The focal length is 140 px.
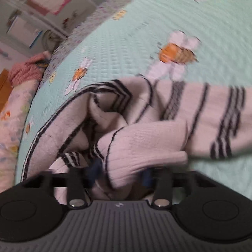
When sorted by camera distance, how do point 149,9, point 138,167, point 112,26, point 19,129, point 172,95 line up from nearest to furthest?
1. point 138,167
2. point 172,95
3. point 149,9
4. point 112,26
5. point 19,129

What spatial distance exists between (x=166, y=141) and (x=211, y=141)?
0.06 metres

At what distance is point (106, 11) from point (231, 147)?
1086 millimetres

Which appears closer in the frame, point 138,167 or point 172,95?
point 138,167

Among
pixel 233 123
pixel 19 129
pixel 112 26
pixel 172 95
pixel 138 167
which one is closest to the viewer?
pixel 138 167

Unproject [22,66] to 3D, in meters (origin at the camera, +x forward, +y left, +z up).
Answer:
(1.085, 1.040, 0.608)

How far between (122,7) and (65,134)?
0.80 meters

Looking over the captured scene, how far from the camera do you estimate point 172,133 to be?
0.12 meters

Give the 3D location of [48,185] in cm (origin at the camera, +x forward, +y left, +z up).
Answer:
(6.9, 4.4, -3.4)

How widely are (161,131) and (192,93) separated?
0.09 metres

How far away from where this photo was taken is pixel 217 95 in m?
0.15

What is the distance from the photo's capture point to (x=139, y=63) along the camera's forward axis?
0.971ft

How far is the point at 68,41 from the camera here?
1.11 m

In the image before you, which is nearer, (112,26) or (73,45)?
(112,26)

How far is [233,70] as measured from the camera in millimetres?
155

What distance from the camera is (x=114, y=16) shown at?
59.1 centimetres

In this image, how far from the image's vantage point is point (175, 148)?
11.4cm

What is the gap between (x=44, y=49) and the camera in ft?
6.61

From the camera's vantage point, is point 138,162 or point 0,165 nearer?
point 138,162

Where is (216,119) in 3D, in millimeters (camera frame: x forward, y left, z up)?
(141, -104, 8)

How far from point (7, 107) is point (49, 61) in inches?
28.52

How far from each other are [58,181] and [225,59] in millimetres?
259

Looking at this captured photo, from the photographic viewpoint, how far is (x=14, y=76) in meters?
1.10
